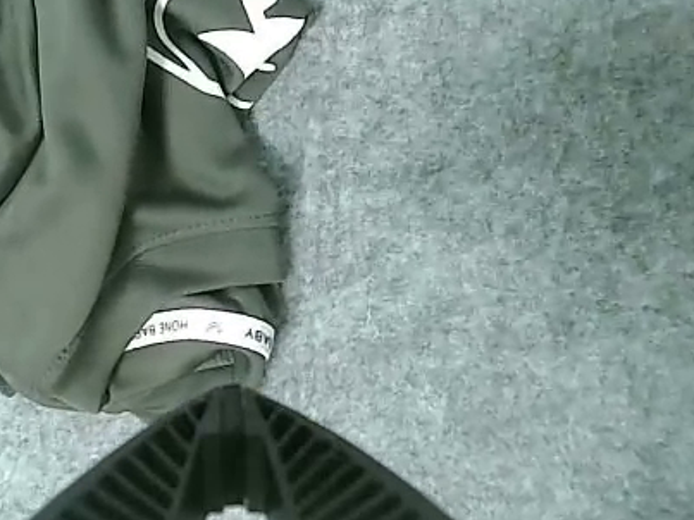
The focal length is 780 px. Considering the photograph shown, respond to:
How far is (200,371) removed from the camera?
254 millimetres

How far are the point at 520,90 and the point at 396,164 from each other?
0.044 meters

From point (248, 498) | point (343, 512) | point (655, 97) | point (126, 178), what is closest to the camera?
point (343, 512)

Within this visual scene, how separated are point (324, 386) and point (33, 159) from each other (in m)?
0.117

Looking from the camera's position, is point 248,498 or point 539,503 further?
point 539,503

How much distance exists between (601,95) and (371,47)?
7.2 cm

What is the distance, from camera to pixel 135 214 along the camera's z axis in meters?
0.233

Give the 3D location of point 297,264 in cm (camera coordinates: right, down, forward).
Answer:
(-1.7, 0.1, 25.7)

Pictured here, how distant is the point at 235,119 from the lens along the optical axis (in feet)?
0.800

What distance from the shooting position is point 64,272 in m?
0.223

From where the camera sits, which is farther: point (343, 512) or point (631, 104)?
point (631, 104)

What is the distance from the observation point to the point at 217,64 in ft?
0.792

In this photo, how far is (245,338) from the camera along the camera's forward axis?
23.7 centimetres

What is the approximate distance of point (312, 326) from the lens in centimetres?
25.7

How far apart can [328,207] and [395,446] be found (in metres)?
0.082

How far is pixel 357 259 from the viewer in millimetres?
255

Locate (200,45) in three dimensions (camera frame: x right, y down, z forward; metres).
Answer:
(-0.045, -0.066, 0.239)

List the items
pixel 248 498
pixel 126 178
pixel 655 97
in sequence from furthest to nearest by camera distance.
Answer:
1. pixel 655 97
2. pixel 126 178
3. pixel 248 498

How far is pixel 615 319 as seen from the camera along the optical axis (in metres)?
0.250

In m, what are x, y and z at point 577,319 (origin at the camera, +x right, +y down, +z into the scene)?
(0.072, 0.019, 0.251)

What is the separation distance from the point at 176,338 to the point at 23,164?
0.230ft

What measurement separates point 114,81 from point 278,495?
150 mm

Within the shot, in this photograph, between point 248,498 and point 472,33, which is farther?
point 472,33
